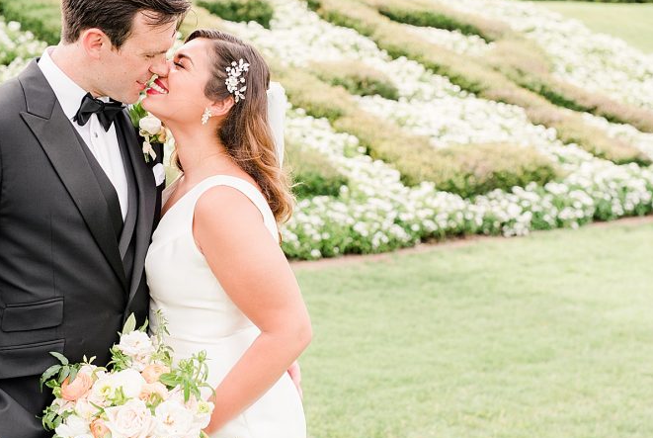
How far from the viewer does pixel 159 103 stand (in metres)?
2.82

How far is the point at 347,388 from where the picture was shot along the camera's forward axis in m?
6.21

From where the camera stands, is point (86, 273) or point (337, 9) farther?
point (337, 9)

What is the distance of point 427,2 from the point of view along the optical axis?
716 inches

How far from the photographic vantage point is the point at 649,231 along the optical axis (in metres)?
11.0

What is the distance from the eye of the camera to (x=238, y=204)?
271 cm

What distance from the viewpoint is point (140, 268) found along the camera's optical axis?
275 cm

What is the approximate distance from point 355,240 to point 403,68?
5.83 m

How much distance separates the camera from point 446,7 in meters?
18.0

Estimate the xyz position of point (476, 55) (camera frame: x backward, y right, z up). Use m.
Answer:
(-16.00, 2.50, 2.72)

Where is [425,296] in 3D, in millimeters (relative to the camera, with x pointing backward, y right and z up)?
(-8302, 844, -658)

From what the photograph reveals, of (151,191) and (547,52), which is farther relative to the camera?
(547,52)

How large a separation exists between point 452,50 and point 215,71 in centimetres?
1369

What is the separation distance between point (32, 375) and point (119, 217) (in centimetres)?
49

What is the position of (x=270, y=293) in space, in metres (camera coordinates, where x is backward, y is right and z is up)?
(-2.66, -0.16, -0.20)

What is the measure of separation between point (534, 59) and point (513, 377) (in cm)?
1070

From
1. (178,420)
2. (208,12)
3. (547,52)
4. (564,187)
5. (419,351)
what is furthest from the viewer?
(547,52)

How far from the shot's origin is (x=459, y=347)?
707 cm

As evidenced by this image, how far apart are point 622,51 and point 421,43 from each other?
16.2 ft

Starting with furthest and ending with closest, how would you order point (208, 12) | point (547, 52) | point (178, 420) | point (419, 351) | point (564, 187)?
point (547, 52) → point (208, 12) → point (564, 187) → point (419, 351) → point (178, 420)

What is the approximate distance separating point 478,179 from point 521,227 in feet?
2.69

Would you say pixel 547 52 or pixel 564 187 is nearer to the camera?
pixel 564 187

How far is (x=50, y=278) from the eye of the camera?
8.47ft
